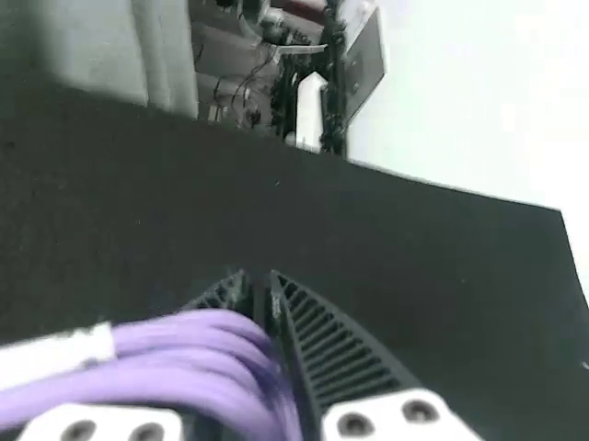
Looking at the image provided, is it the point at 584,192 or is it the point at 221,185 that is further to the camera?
the point at 584,192

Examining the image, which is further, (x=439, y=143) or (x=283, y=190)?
(x=439, y=143)

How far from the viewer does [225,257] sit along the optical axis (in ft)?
1.070

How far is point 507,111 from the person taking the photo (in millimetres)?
665

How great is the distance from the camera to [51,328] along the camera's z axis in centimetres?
28.4

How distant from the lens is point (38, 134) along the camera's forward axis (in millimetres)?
344

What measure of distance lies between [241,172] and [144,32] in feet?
1.326

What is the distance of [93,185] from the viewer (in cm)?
33.8

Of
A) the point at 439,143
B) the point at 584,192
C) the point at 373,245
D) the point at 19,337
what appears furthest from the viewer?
the point at 439,143

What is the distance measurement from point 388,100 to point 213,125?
0.734m

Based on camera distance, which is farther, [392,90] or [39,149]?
[392,90]

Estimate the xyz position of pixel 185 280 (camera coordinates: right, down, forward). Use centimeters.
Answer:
(-8.0, 5.0, 32.2)

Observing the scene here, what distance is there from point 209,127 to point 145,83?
15.18 inches

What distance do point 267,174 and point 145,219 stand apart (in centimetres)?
11.1

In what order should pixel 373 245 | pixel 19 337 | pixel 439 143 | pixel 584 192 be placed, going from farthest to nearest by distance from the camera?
pixel 439 143, pixel 584 192, pixel 373 245, pixel 19 337

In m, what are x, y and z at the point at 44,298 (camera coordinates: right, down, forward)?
(-0.170, 0.057, 0.292)

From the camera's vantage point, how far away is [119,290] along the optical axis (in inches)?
12.10

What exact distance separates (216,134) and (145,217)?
4.19 inches

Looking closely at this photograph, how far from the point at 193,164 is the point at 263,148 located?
0.224 ft

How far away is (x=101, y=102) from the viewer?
0.374 m

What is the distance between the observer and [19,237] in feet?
1.002

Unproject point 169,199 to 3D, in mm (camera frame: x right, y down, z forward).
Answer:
(-99, -14, 348)

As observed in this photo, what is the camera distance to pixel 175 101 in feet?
2.516
